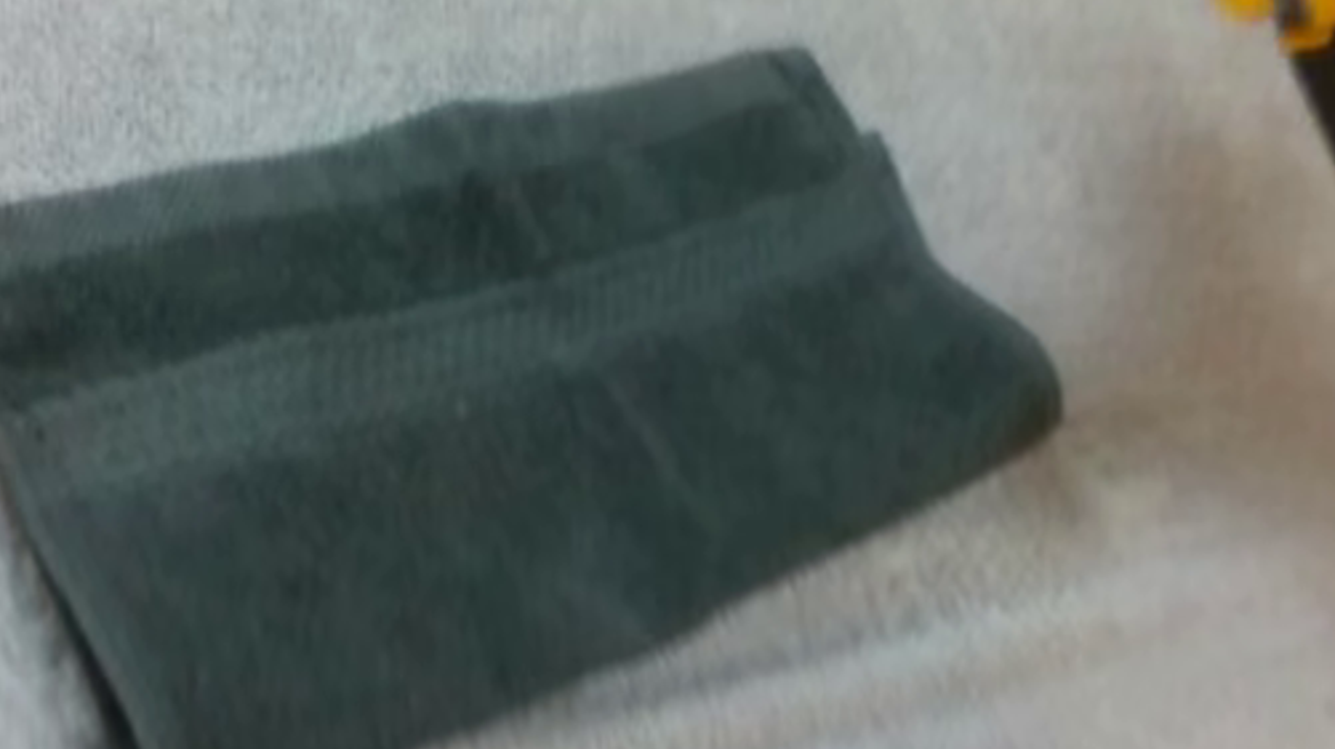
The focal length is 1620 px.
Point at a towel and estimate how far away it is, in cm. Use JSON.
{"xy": [387, 430], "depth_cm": 36.7}
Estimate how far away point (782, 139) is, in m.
0.475
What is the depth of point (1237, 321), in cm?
60.9
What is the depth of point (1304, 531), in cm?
59.7
